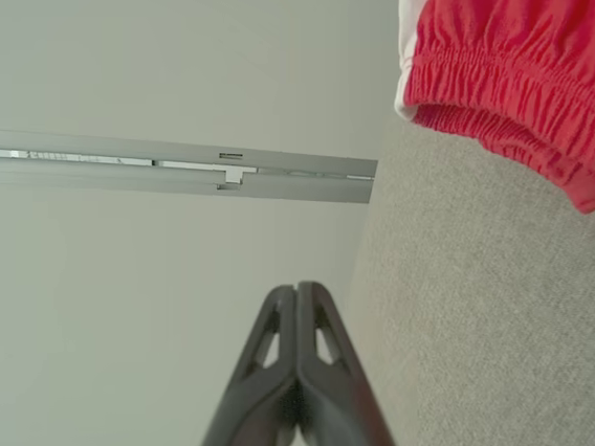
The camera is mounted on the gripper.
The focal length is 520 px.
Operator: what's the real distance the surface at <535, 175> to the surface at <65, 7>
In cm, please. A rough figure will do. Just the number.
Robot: 66
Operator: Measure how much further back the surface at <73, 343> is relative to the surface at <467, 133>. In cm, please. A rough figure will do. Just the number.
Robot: 69
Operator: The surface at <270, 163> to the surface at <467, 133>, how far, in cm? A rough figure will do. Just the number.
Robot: 61
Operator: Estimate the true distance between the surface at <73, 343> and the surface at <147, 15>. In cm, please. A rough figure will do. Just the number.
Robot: 58
